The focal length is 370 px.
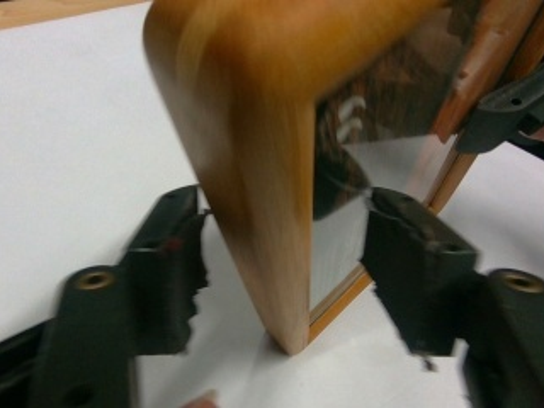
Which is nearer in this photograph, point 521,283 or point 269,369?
point 521,283

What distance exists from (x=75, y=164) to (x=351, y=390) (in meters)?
0.201

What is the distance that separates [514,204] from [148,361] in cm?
33.3

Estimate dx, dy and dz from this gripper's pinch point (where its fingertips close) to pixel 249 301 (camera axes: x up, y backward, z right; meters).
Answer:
(-0.044, -0.079, -0.015)

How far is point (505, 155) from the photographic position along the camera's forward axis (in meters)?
0.410

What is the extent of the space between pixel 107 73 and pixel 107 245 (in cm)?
17.7

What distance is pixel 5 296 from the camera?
15.7 cm

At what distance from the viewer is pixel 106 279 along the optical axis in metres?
0.068

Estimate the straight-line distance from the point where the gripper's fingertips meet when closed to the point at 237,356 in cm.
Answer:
8.8

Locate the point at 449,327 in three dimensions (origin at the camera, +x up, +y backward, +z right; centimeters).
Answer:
(-2.6, -7.9, 3.7)

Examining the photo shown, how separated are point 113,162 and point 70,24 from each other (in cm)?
20.0

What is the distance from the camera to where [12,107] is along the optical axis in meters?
0.239

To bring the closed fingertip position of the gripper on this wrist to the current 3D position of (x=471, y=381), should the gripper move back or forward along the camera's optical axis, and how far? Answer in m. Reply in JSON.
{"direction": "back", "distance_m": 0.043}

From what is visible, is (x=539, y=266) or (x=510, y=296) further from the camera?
(x=539, y=266)

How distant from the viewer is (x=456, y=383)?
0.641ft

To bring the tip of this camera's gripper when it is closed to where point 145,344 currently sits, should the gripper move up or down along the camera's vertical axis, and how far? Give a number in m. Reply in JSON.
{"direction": "down", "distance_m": 0.023}

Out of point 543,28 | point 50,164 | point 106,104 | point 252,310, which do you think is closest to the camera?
point 543,28

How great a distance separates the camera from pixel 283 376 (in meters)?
0.171

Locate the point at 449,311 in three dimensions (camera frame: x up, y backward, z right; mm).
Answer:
(-22, -77, 36)

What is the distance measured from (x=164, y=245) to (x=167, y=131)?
0.212 metres

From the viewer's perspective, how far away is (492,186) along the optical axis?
1.164 feet

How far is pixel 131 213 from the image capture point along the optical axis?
8.24 inches

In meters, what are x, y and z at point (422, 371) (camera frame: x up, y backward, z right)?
(-0.087, -0.195, 0.077)

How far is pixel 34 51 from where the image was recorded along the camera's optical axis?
0.951 feet

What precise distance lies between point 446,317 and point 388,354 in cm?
13.3

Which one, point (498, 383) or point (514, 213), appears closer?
point (498, 383)

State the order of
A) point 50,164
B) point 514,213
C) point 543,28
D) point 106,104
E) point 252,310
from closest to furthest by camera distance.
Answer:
point 543,28 < point 252,310 < point 50,164 < point 106,104 < point 514,213
